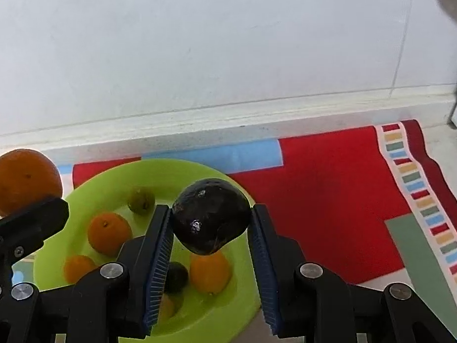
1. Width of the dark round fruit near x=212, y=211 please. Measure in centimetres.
Best guess: 3 centimetres.
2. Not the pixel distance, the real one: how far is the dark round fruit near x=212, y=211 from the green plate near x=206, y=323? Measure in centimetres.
Estimated: 14 centimetres.
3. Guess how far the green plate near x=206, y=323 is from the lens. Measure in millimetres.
The depth is 197 millimetres.
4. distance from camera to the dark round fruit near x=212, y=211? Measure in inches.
About 4 inches from the camera.
